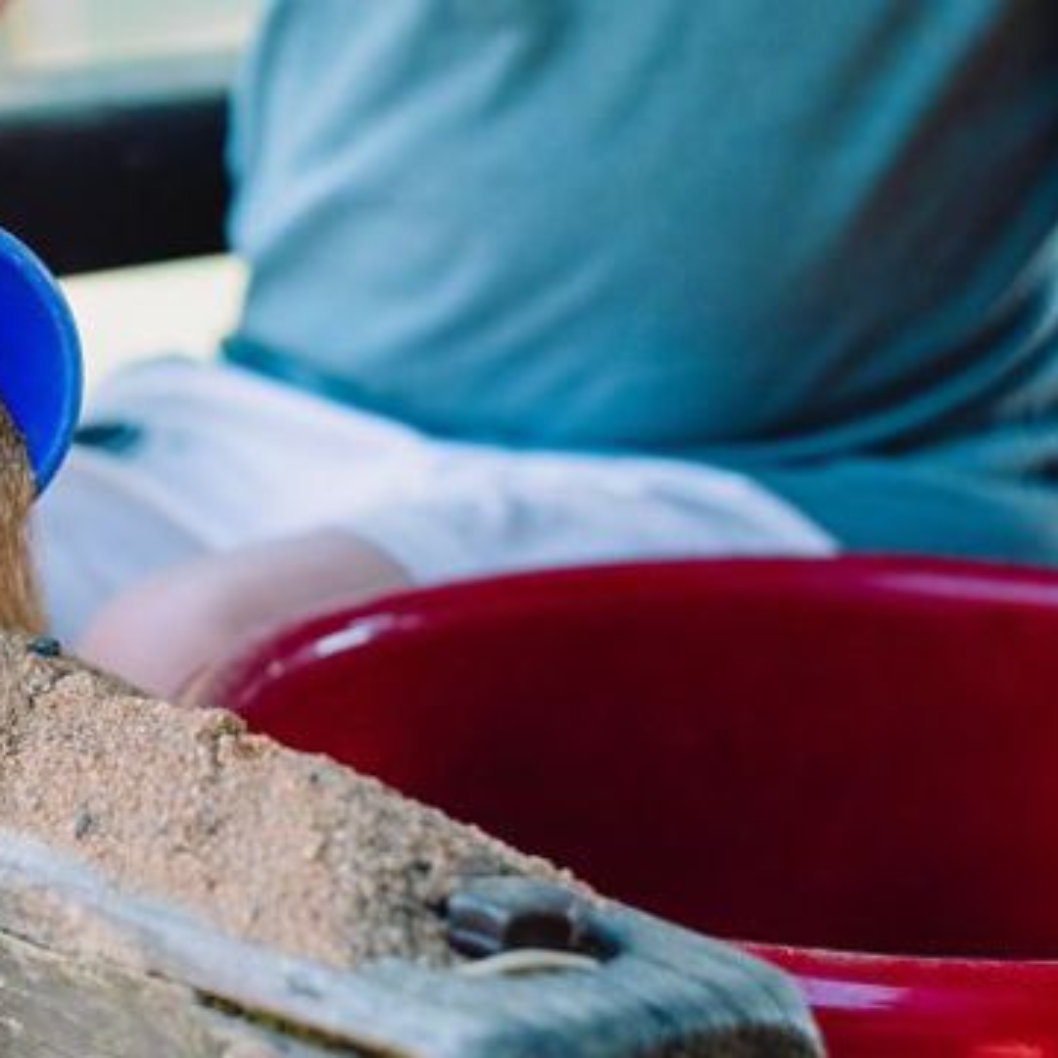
the white shorts depth (from camera)	1.23 m.
